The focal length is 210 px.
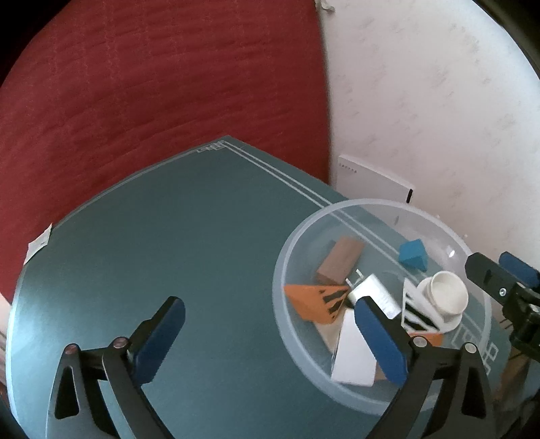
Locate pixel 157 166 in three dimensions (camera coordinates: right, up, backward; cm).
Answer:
(-31.5, 18.2, -48.1)

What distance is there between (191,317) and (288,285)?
0.103 metres

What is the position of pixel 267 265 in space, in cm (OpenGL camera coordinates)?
(-0.7, -3.4, -21.7)

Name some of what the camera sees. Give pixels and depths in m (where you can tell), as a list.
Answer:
- block (341,260)
- teal table (169,243): 0.257 m
- cup (447,292): 0.131 m
- bowl (338,216): 0.219 m
- wedge (412,253)

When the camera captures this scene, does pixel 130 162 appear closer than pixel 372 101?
Yes

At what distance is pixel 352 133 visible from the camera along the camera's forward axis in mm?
726

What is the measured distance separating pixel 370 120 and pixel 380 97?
10.4cm

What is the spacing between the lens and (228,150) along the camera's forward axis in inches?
18.81

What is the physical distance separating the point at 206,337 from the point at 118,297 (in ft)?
0.446

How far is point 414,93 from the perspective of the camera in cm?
42.2

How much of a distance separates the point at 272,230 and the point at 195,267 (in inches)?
4.03

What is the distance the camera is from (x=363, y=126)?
0.664 m

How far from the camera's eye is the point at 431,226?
0.616 ft

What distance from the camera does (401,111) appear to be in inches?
19.73

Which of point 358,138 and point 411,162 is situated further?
point 358,138

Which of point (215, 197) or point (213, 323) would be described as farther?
point (215, 197)

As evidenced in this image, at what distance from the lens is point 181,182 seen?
1.259 ft

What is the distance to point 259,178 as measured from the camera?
1.158 ft
